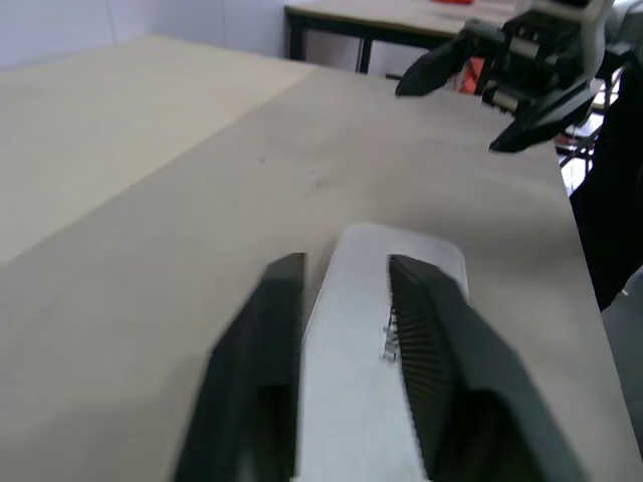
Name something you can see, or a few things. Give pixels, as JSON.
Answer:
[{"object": "case", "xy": [357, 332]}]

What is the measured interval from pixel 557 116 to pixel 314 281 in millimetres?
181

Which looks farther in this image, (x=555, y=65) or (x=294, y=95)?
(x=294, y=95)

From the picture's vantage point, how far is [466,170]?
1.360 feet

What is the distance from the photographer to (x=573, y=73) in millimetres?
257

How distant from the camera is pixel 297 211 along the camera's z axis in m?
0.326

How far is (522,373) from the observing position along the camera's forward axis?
6.2 centimetres

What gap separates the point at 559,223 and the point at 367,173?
18.4 cm

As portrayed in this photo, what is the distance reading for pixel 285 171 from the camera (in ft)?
1.237

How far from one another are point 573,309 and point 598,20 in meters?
0.187

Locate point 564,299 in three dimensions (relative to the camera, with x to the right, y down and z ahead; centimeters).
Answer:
(17.3, 4.1, 27.9)

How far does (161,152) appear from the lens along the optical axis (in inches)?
15.09

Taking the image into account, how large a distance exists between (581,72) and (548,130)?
0.175 feet

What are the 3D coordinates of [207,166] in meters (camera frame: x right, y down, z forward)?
(-0.107, -0.072, 0.372)

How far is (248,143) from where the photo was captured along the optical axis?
1.367 ft

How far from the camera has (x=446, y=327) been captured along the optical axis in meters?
0.066

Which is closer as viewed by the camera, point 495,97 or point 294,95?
point 495,97

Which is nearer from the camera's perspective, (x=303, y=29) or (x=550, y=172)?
(x=550, y=172)
